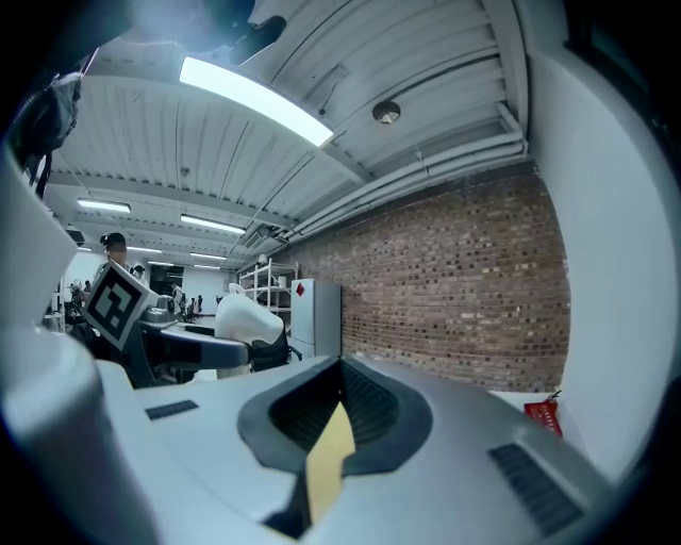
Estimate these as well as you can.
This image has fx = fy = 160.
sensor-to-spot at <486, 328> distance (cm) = 110
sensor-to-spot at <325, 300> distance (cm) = 201
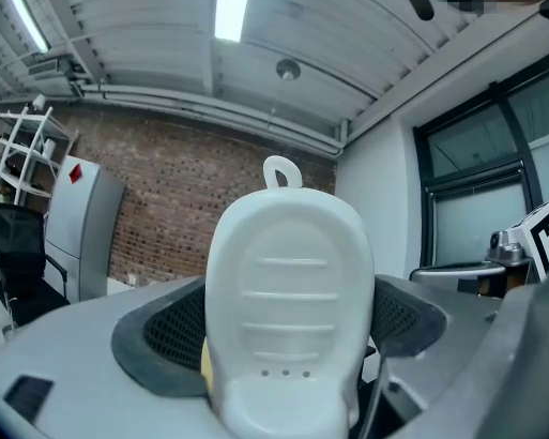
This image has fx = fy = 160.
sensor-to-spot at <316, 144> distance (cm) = 176
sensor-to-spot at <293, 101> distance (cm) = 157
